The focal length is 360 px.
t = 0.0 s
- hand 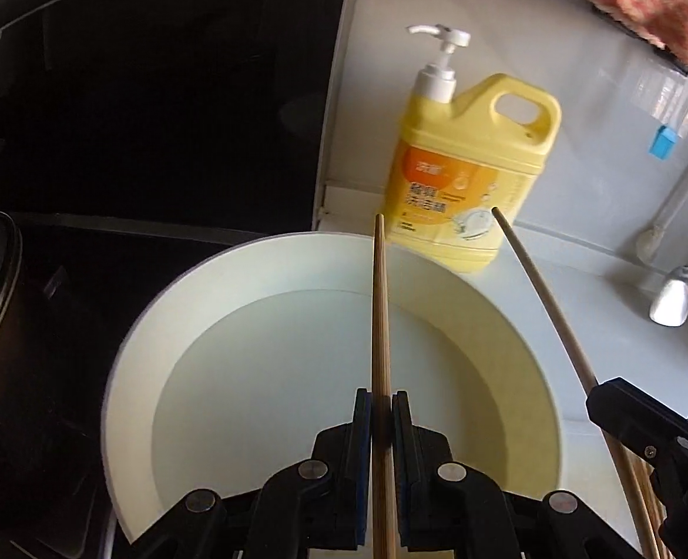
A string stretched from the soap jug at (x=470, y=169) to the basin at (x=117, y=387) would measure 0.313 m.
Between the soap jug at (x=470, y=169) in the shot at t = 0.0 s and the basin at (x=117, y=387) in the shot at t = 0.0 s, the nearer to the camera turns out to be the basin.
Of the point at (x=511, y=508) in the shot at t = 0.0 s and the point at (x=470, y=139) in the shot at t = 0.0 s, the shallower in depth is the point at (x=511, y=508) in the shot at t = 0.0 s.
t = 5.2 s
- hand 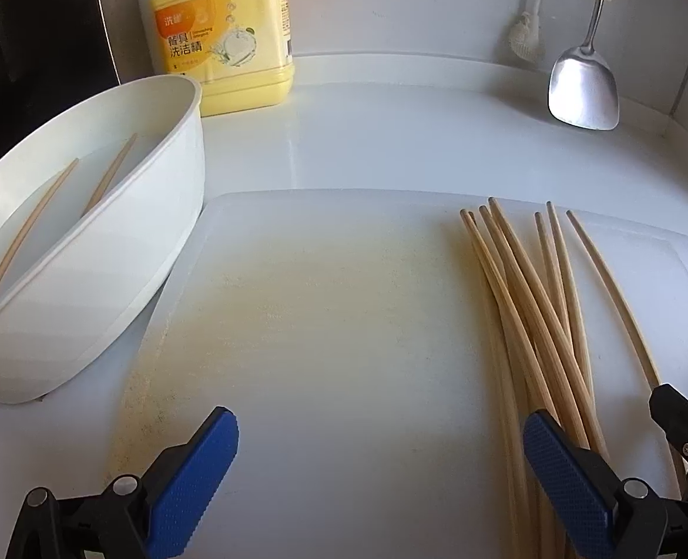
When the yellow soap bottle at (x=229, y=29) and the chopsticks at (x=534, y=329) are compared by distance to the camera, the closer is the chopsticks.
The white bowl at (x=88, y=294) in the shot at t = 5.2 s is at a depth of 0.131 m.
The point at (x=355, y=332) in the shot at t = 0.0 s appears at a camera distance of 0.289 m.
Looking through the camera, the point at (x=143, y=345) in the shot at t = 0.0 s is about 0.209 m away.
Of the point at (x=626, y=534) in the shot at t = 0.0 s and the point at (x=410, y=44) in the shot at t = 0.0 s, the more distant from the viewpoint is the point at (x=410, y=44) in the shot at t = 0.0 s.
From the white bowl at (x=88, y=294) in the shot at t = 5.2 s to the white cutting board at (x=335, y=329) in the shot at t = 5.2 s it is 0.114 m.
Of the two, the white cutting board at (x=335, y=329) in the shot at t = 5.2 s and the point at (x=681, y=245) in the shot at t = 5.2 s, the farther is the point at (x=681, y=245) in the shot at t = 5.2 s.
